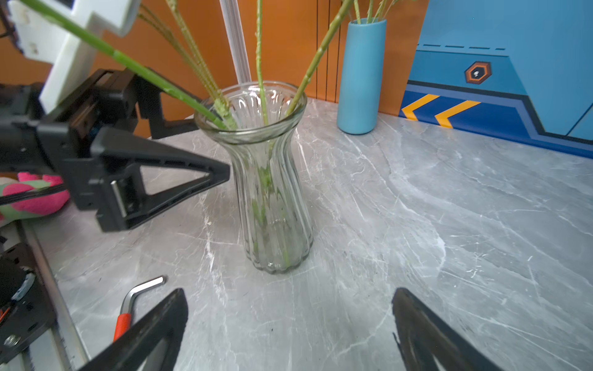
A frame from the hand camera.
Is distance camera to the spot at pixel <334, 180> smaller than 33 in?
yes
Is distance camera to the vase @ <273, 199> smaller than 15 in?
yes
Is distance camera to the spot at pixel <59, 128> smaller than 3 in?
no
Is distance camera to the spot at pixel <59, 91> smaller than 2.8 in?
no
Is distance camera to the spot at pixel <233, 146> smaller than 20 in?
yes
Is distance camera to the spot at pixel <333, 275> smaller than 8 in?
no
